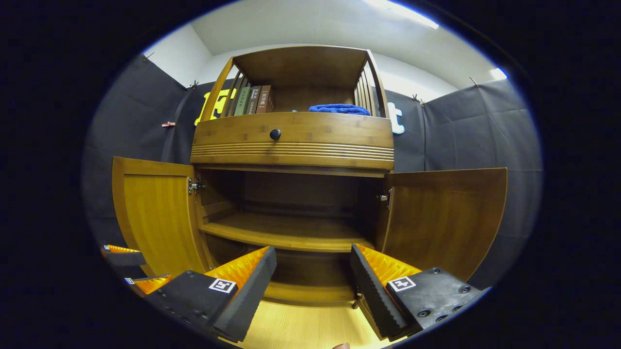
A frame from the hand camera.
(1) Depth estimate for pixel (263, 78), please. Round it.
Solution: About 0.62 m.
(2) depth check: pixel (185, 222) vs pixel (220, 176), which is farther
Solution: Pixel (220, 176).
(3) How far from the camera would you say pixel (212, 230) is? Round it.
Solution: About 0.41 m.
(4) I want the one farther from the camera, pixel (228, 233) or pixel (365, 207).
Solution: Pixel (365, 207).
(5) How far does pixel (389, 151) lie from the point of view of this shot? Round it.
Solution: About 0.33 m.
